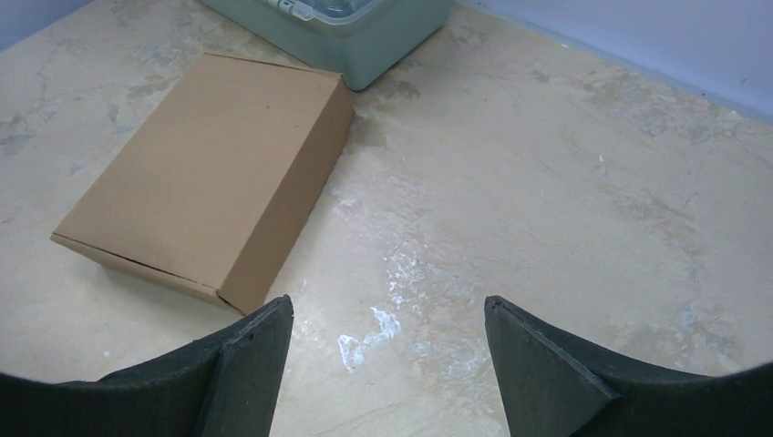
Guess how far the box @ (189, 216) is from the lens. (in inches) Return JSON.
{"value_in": 13.8}
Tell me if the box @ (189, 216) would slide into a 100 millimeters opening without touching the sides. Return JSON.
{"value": false}
